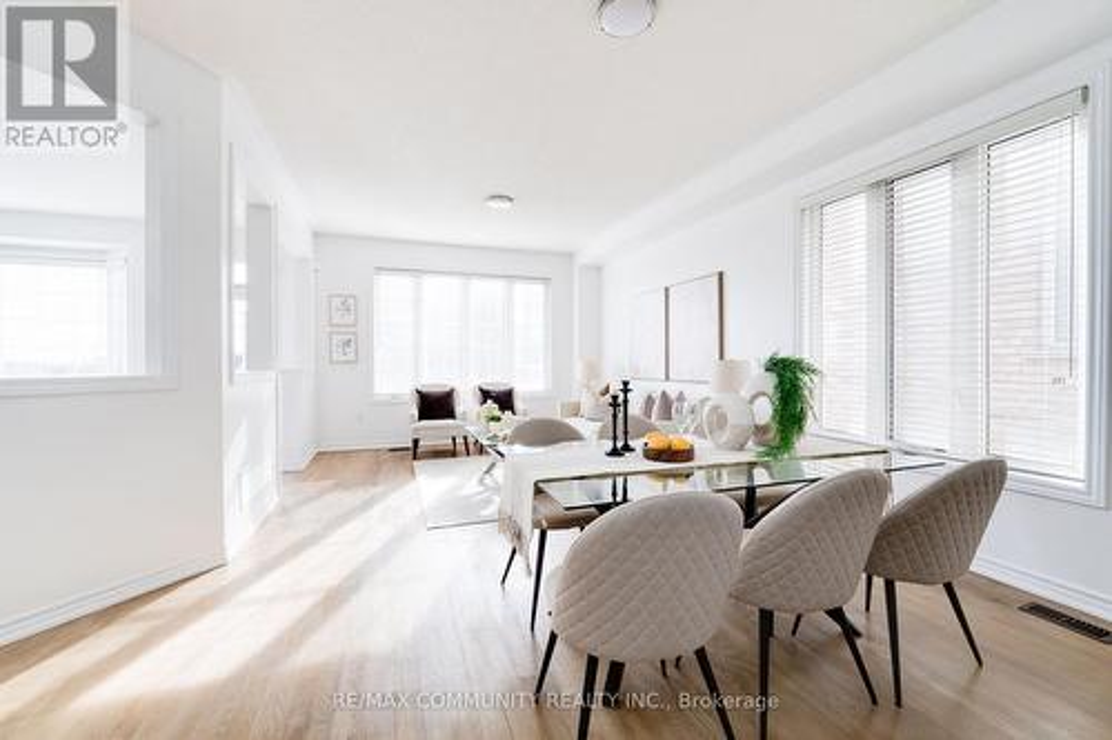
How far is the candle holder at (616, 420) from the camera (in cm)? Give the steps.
Edge pixels: (618, 391), (615, 456)
Real size ≈ 30.2 cm
Apparent size = √((618 − 615)² + (456 − 391)²) = 65 px
Focal length ≈ 480 px
Distance = focal length × real size / apparent size = 480 × 30.2 / 65 = 223.0 cm
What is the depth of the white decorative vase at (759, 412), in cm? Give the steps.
Edge pixels: (759, 369), (760, 446)
Real size ≈ 38.7 cm
Apparent size = √((760 − 759)² + (446 − 369)²) = 77 px
Distance = focal length × real size / apparent size = 480 × 38.7 / 77 = 241.2 cm
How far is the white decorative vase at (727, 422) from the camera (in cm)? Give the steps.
Edge pixels: (727, 393), (727, 450)
Real size ≈ 27.6 cm
Apparent size = 450 − 393 = 57 px
Distance = focal length × real size / apparent size = 480 × 27.6 / 57 = 232.4 cm
